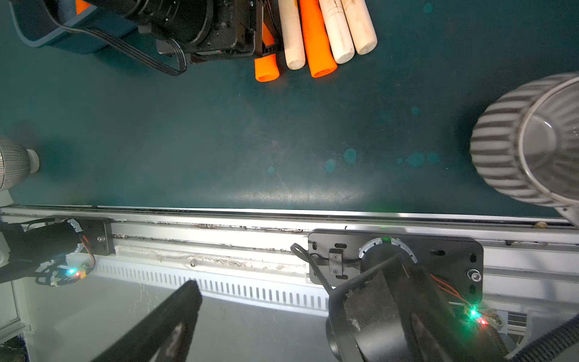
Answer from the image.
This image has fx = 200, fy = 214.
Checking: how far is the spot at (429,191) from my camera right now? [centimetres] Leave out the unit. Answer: 23.4
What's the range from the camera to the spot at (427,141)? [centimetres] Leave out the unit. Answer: 23.0
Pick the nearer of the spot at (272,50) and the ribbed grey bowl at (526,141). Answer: ribbed grey bowl at (526,141)
